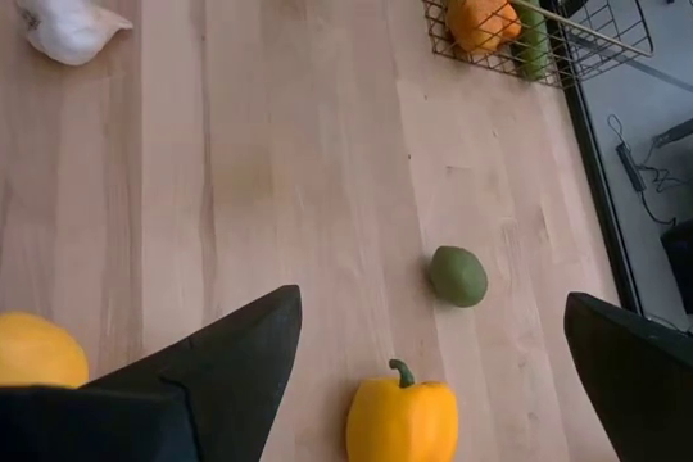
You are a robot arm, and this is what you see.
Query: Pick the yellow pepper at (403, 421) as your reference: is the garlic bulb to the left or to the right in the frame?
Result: Left
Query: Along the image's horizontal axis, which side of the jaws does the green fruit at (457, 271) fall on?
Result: Right
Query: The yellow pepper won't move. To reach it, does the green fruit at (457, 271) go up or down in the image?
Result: Down
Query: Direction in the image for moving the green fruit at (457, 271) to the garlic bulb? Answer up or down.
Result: Up
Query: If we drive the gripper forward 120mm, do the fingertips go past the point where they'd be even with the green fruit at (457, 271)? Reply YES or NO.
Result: NO
